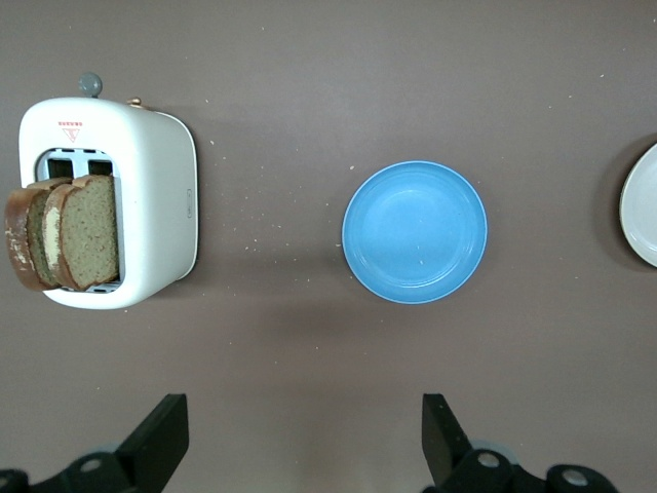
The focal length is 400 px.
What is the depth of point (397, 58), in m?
0.521
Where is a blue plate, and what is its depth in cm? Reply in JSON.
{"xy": [414, 226], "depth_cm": 56.1}
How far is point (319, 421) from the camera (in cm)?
63.2
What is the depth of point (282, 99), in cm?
53.4
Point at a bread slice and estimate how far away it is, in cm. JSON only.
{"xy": [80, 207], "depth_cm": 36.7}
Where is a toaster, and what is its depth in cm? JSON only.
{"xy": [74, 138], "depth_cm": 39.1}
